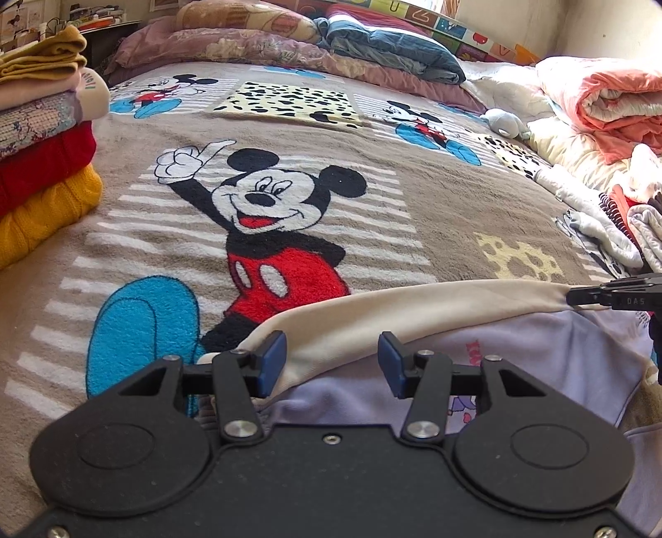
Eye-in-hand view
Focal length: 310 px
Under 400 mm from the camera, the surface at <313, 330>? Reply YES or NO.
YES

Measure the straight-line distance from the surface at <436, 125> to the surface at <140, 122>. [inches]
25.4 in

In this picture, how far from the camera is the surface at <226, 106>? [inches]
19.1 in

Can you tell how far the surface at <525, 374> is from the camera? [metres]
0.077 m

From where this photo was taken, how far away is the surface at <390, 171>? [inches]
15.0 in

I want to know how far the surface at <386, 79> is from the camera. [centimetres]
93.5 cm

